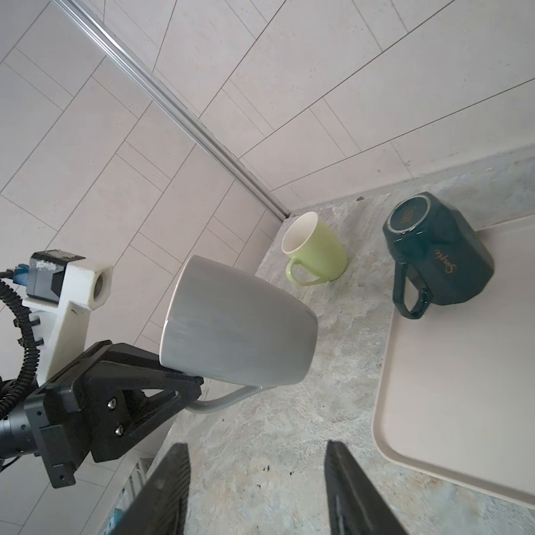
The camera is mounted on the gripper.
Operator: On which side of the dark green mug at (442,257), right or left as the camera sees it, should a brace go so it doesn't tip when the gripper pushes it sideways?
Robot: Right
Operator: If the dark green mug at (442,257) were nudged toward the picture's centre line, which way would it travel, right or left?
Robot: Left
